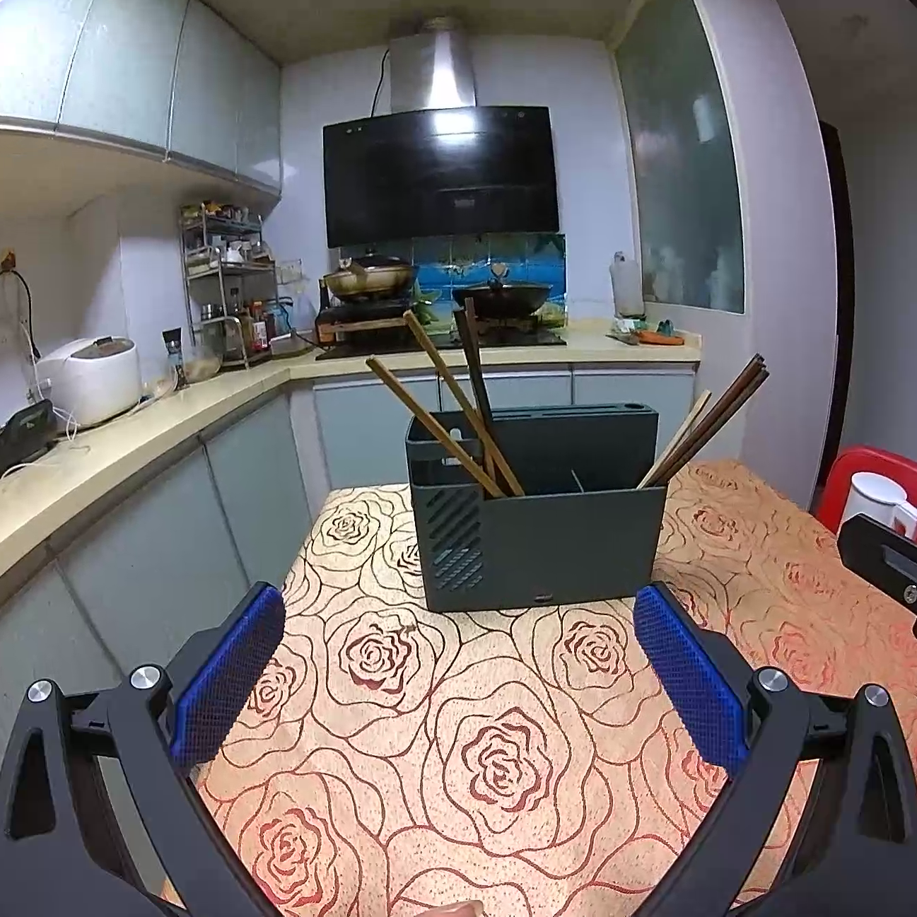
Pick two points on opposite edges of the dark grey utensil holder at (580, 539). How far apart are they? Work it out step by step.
Actual size ≈ 17.1 cm
Opposite edges: (531, 408), (546, 604)
Size in the image = √((546 − 531)² + (604 − 408)²) = 197 px
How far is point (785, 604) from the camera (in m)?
0.315
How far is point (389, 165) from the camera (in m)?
1.286
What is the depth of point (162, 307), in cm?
104.6
